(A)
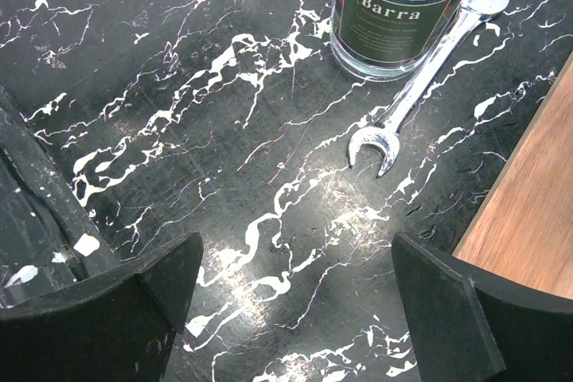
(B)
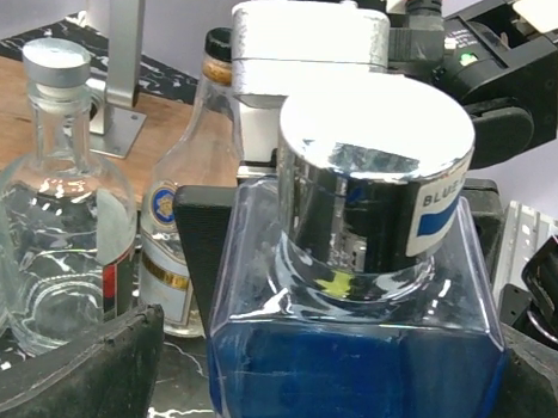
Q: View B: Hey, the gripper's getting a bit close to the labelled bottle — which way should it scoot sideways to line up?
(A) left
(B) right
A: (A) left
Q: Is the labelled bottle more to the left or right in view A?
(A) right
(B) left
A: (A) right
